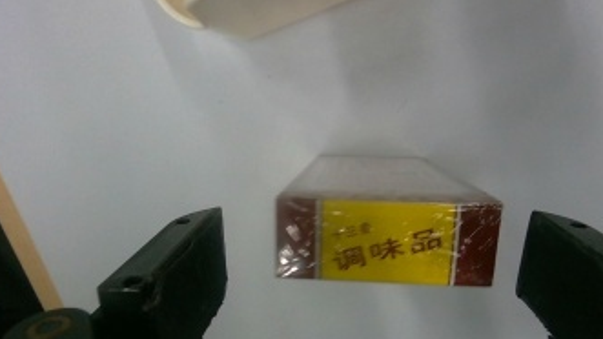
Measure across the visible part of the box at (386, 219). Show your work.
Actual size ≈ 5.9 cm
Endpoints: (277, 215), (499, 225)
Size in pixels = √((499 − 277)² + (225 − 215)²) = 222 px
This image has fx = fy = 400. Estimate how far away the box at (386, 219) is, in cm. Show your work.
Depth = focal length × actual size / size in pixels = 400 × 5.9 / 222 = 10.6 cm
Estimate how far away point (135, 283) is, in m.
0.067
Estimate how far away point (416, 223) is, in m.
0.105
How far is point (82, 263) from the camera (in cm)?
24.3
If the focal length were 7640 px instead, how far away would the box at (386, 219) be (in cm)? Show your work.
Depth = focal length × actual size / size in pixels = 7640 × 5.9 / 222 = 203.0 cm
